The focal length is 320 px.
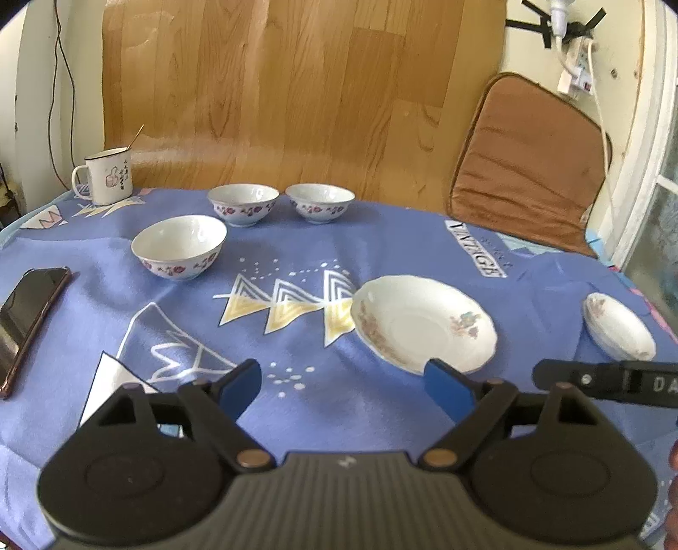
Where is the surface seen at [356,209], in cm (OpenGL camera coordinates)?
(1.4, 12.2, -46.5)

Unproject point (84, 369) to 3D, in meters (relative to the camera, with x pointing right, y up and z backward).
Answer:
(-0.188, -0.056, -0.162)

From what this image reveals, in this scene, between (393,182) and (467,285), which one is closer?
(467,285)

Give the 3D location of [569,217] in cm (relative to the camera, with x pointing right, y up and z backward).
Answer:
(50.5, 16.7, -57.5)

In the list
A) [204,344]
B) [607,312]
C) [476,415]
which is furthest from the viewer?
[607,312]

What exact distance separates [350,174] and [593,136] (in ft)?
1.758

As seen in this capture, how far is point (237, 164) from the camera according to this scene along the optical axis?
523 millimetres

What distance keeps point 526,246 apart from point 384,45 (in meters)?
0.421

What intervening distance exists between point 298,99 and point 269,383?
479 mm

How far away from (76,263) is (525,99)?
73.3cm

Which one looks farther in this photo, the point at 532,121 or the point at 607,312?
the point at 532,121

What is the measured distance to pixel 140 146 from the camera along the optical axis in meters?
0.484

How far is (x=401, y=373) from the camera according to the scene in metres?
0.214

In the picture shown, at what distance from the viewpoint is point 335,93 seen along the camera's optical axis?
1.523 feet

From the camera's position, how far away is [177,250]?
277 mm

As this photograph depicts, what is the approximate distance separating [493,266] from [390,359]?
9.94 inches

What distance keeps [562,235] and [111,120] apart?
3.270 feet

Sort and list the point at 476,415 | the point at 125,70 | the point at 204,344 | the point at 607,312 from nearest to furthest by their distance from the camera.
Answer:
the point at 476,415 < the point at 204,344 < the point at 607,312 < the point at 125,70

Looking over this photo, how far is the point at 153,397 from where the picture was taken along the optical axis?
8.0 cm

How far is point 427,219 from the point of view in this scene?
48.6cm

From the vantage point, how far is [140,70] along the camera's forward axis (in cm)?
39.0

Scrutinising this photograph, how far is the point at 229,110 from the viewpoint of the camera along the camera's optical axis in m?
0.470

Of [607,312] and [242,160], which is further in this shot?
[242,160]
